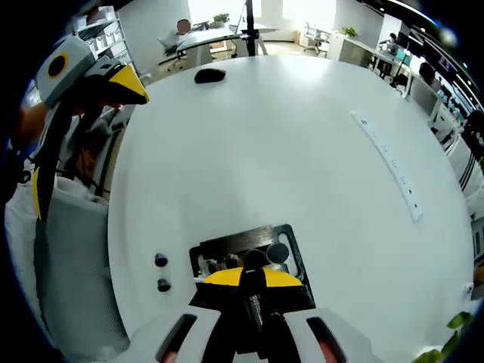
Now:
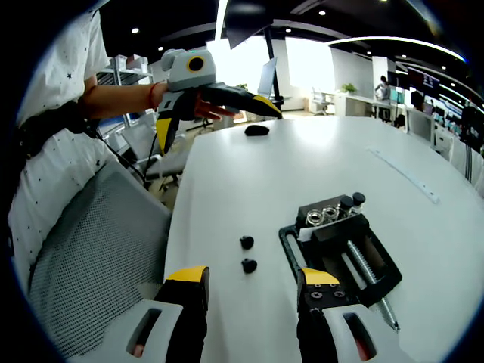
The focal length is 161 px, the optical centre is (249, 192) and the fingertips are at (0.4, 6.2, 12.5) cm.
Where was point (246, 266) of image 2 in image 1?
[160, 288]
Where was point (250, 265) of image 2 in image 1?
[163, 287]
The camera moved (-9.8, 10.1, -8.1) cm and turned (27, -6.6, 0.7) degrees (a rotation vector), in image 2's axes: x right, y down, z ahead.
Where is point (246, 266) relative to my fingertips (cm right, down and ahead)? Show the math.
Match in image 1: (160, 288)
Lens distortion: too large to triangulate
Estimated depth ≈ 17.8 cm
Right of the camera ≈ -0.4 cm
Down from the camera ≈ 8.8 cm
Offset = (right, down, depth) - fingertips = (-0.4, 8.8, 17.8) - (0.4, 6.2, 12.5) = (-0.8, 2.6, 5.3) cm
Would closing now pinch that exact spot? no
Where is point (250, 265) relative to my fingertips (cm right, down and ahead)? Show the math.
Match in image 1: (163, 287)
Lens distortion: too large to triangulate
Estimated depth ≈ 17.9 cm
Right of the camera ≈ 0.1 cm
Down from the camera ≈ 8.7 cm
Offset = (right, down, depth) - fingertips = (0.1, 8.7, 17.9) - (0.4, 6.2, 12.5) = (-0.3, 2.5, 5.4) cm
Would closing now pinch that exact spot? no
